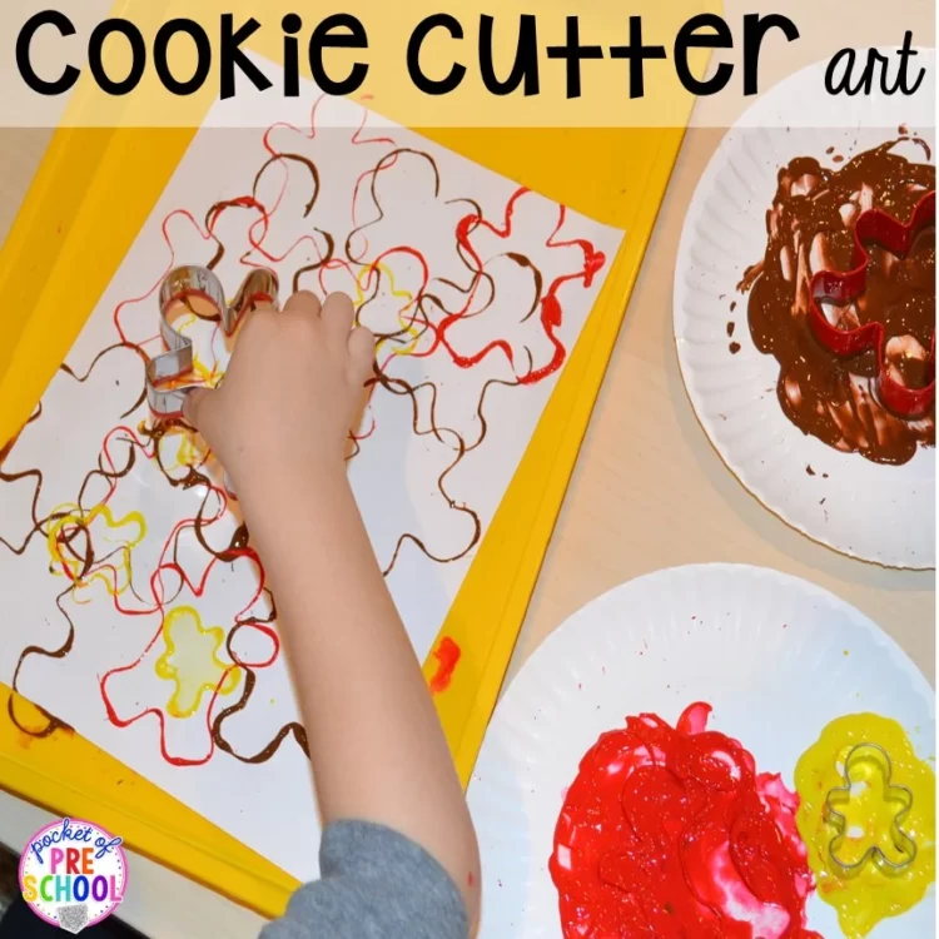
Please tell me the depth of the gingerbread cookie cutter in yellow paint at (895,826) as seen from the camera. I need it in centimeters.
69.8 centimetres
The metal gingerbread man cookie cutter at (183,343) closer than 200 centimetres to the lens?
Yes
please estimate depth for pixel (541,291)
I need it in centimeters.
77.5 centimetres
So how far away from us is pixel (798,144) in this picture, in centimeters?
76.6 centimetres
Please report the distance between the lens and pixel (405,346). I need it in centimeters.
77.6 centimetres
